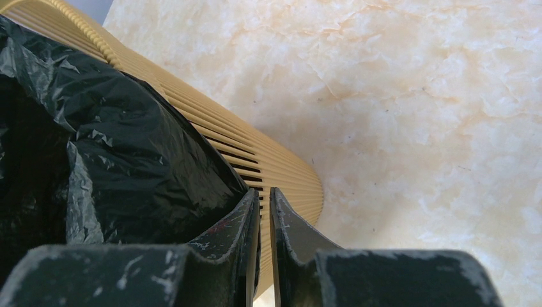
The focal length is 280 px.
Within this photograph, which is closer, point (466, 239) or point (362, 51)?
point (466, 239)

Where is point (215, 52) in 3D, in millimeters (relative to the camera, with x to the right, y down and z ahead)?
(-94, -174, 465)

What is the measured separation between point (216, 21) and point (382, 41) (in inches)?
10.97

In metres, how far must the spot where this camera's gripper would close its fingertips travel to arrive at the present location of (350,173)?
0.225

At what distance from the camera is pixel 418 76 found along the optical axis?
0.329 meters

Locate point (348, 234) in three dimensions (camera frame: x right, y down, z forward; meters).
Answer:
(0.095, 0.097, 0.339)

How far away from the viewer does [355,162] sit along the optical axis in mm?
347

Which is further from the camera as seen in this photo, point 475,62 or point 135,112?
point 475,62

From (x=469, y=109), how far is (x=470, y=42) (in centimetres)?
7.9

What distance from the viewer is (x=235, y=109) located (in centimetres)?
43.3

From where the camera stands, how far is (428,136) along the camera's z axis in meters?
0.317

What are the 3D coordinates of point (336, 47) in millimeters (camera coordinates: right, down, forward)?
(90, -149, 378)

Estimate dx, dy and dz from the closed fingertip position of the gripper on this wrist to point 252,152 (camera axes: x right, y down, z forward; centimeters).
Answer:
(-1.1, -2.3, 7.2)

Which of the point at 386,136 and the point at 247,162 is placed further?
the point at 386,136

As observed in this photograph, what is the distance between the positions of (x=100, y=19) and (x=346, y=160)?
64.3 cm

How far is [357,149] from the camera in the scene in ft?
1.142

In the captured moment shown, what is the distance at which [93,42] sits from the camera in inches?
6.37

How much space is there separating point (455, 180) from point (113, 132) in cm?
32.8

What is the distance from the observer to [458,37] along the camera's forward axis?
31.7 centimetres

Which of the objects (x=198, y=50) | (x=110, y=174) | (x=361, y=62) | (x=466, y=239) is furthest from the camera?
(x=198, y=50)

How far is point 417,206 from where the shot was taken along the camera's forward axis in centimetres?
31.2

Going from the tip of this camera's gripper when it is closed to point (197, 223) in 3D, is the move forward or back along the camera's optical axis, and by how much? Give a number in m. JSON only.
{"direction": "back", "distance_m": 0.022}

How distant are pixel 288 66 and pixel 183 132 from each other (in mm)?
296

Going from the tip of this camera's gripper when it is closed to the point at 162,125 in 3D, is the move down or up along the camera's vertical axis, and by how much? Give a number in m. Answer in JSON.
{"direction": "up", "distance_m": 0.035}

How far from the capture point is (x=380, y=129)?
0.340 metres

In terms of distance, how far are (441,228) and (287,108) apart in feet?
0.786

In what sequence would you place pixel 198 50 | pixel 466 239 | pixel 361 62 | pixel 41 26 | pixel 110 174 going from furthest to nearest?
pixel 198 50
pixel 361 62
pixel 466 239
pixel 41 26
pixel 110 174
